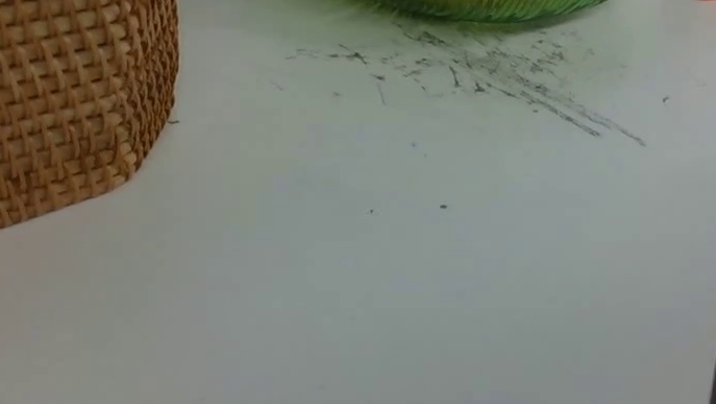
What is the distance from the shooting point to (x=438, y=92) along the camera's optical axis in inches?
17.35

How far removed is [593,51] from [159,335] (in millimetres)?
283

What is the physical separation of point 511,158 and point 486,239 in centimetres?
5.7

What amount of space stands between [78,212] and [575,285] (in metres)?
0.19

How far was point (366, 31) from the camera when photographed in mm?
478

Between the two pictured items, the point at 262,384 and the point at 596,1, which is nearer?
the point at 262,384

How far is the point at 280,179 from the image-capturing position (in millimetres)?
382

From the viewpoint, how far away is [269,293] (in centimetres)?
33.5

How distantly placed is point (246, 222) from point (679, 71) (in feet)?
0.83

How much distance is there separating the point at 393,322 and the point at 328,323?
22 mm

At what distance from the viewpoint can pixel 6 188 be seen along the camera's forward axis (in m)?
0.33

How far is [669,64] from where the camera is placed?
48.7 centimetres

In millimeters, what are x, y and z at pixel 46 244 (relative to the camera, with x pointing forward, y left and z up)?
(343, 110, -15)

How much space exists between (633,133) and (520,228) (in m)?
0.10

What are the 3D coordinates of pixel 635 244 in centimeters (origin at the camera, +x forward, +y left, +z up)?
(37.1, -11.0, -1.7)

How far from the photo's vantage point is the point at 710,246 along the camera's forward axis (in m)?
0.38

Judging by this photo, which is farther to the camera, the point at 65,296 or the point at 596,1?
the point at 596,1

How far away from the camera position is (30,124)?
0.32m

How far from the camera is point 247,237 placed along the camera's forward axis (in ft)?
1.17

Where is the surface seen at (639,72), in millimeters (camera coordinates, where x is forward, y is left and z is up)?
(476, -145, 67)
